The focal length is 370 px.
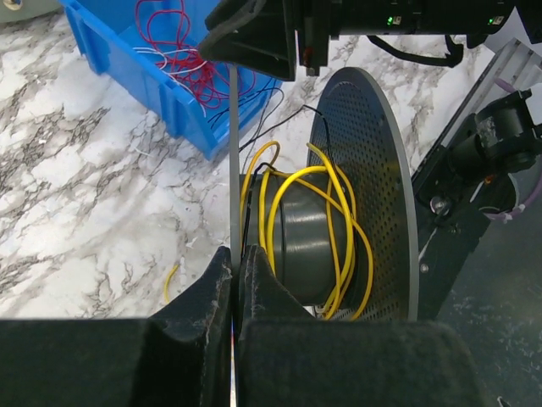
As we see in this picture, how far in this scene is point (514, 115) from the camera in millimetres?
441

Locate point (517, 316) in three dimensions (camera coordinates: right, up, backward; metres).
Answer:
(0.346, -0.159, -0.519)

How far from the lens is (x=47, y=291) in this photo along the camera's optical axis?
0.40 metres

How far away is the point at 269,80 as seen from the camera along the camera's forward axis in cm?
48.5

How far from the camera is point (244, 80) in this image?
52.5 cm

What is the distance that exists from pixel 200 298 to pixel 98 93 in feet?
1.56

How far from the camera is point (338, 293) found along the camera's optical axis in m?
0.17

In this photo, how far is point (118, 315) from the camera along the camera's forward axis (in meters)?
0.41

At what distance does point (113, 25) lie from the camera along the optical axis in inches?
19.24

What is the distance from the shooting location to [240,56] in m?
0.28

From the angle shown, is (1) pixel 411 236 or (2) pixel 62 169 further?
(2) pixel 62 169

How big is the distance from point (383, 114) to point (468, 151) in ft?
1.45

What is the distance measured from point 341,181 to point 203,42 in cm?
17.1

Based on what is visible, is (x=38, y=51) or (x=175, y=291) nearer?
(x=175, y=291)

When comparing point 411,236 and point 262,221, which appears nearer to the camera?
point 411,236

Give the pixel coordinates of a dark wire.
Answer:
[284, 121]

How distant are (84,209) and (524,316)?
0.61 metres

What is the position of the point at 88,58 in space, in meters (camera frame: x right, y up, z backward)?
(-0.231, 0.183, -0.456)
